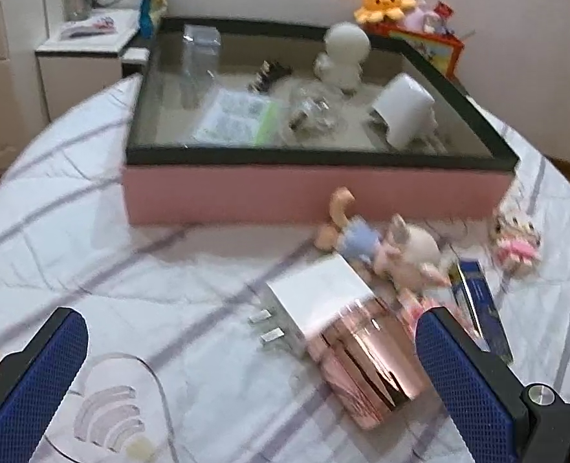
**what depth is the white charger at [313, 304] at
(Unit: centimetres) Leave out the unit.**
20.0

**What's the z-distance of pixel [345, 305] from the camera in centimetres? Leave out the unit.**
20.2

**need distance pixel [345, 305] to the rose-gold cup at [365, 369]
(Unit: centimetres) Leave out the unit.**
4.1

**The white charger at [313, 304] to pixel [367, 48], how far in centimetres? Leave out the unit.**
28.8

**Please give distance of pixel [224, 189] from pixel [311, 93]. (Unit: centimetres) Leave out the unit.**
20.0

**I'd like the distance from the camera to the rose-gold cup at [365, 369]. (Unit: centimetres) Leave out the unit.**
16.8

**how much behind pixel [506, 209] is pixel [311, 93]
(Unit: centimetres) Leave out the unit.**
7.0

